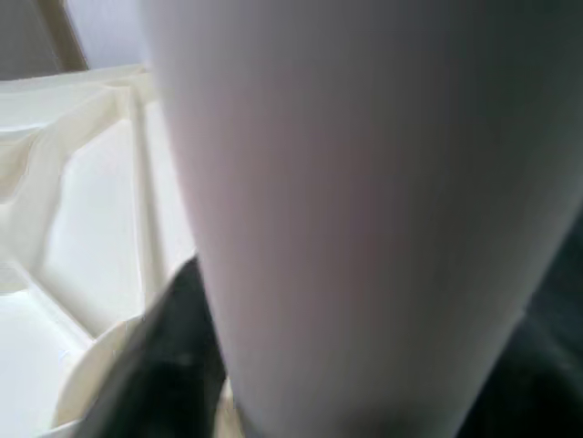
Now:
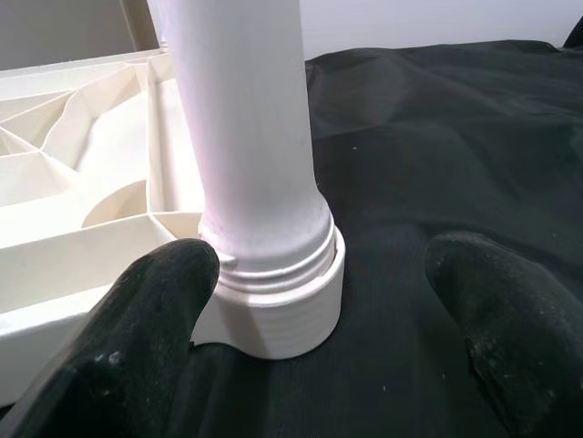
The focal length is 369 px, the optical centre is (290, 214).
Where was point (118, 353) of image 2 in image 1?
on the gripper
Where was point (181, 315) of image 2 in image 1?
on the gripper
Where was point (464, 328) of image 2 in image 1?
on the gripper
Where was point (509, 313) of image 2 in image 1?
on the gripper
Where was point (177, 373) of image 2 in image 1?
on the gripper
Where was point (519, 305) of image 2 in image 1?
on the gripper
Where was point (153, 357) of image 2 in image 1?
on the gripper
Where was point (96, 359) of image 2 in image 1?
on the gripper
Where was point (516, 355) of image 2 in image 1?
on the gripper
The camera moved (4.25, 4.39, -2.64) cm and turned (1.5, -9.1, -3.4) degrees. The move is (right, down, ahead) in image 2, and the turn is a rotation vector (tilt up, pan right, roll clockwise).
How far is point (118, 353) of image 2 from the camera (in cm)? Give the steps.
In image 1: it moves with the camera, so can't triangulate
Depth ~ 5.8 cm
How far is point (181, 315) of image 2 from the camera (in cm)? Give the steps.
In image 1: it moves with the camera, so can't triangulate
Depth ~ 7.8 cm
